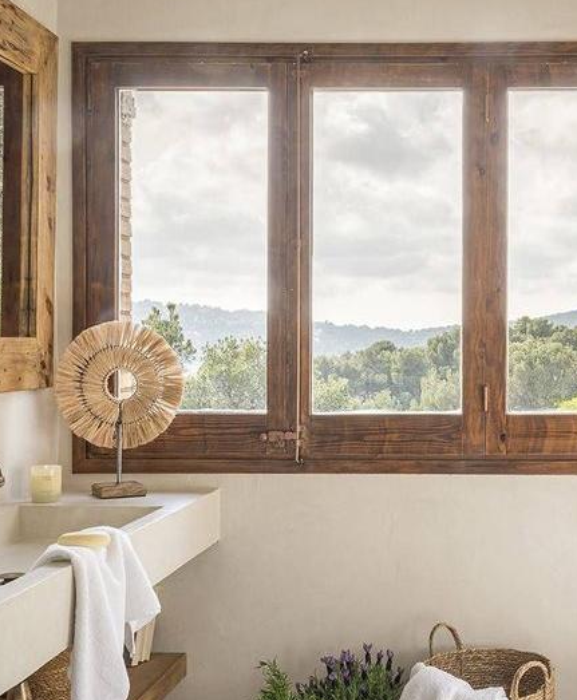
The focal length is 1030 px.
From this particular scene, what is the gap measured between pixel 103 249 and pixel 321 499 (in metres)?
1.02

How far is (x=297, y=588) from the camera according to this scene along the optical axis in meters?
3.14

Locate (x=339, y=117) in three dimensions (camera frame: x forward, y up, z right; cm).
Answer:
(319, 71, 16)

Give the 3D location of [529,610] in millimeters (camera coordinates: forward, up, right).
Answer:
(3092, -796, 735)

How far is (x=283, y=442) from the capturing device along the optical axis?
3.16 meters

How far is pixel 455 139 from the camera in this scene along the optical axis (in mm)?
3170

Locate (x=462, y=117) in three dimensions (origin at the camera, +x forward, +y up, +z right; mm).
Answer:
(3161, 709, 532)

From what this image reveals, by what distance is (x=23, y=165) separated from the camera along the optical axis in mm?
2927

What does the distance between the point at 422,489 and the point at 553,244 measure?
0.85 meters

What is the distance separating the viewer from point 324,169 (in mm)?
3195

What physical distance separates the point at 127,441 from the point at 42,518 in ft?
1.08

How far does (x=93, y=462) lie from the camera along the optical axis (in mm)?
3206

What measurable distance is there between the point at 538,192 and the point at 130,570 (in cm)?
171

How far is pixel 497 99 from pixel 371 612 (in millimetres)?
1607

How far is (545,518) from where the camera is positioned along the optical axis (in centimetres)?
310

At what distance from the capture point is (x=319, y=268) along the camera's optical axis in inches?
126

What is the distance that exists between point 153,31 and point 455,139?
3.22 feet

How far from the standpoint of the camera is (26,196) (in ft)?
9.68
